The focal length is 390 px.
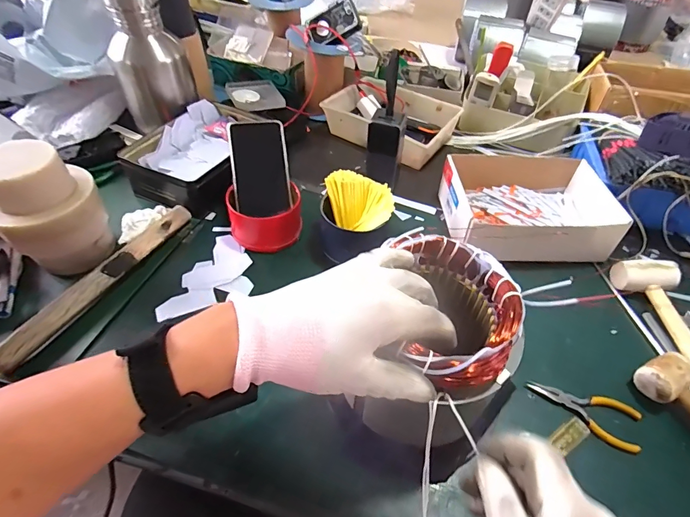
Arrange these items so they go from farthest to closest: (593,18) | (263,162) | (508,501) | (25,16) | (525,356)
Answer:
(593,18) > (25,16) > (263,162) > (525,356) > (508,501)

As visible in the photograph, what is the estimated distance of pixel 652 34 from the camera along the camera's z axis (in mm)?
1151

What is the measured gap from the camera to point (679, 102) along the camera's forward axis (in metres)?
0.671

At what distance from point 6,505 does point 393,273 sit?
0.258 meters

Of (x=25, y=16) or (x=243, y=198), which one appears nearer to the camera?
(x=243, y=198)

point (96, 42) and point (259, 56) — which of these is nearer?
point (96, 42)

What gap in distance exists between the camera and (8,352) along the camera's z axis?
440 millimetres

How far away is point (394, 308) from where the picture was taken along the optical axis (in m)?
0.264

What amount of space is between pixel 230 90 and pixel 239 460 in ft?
2.275

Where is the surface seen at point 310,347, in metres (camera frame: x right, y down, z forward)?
(-0.021, 0.055, 0.243)

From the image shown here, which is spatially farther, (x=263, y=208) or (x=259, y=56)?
(x=259, y=56)

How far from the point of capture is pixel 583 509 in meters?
0.203

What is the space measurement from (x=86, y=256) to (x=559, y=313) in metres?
0.638

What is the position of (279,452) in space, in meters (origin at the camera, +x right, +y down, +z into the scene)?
(-0.064, 0.196, 0.399)

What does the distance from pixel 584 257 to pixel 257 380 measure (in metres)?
0.525

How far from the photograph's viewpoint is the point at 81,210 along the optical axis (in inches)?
19.28

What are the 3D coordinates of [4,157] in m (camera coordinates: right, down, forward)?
(-0.359, -0.107, 0.444)

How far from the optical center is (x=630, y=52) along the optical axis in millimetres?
1148

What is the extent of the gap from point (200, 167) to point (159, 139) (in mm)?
83

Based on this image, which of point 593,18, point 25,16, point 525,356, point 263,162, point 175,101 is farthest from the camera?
point 593,18

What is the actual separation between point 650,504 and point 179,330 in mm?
464

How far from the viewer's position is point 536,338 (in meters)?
0.492

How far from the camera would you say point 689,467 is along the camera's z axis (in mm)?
381
